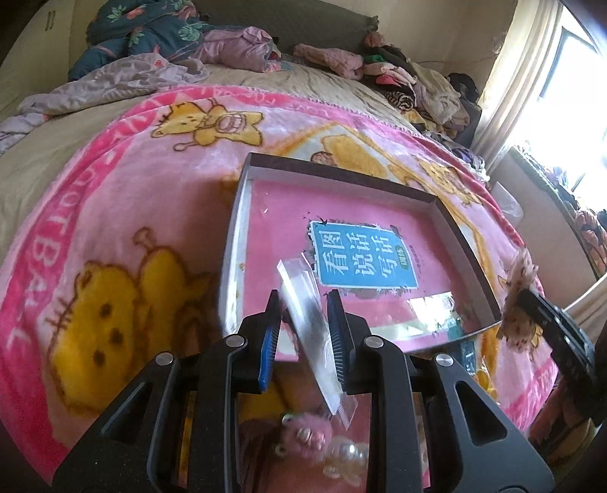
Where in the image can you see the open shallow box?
[243,197]

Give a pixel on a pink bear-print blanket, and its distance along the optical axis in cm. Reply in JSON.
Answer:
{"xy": [114, 228], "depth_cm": 18.0}

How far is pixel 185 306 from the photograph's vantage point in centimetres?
16.3

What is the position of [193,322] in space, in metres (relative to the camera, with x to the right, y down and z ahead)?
(-0.084, 0.062, 0.159)

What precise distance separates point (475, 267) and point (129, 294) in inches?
15.38

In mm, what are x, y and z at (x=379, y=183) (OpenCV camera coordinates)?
(110, -83, 314)

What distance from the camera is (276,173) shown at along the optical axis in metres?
0.283

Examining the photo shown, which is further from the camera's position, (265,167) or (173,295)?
(265,167)

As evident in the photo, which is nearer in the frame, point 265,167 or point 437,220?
point 265,167

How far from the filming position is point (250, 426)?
0.112m

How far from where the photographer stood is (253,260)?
0.691 feet

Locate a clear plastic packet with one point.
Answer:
(309, 326)

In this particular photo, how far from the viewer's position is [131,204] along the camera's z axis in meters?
0.203

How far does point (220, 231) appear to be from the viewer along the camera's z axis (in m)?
0.220

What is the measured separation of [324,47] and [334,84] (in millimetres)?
794

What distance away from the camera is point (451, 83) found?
1364 mm

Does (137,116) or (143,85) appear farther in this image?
(143,85)

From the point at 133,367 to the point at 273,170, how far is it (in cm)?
25.7

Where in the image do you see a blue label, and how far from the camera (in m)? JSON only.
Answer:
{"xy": [360, 254], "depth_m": 0.247}

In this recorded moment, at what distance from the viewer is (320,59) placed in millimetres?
1205

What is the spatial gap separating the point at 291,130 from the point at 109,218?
1.145 feet
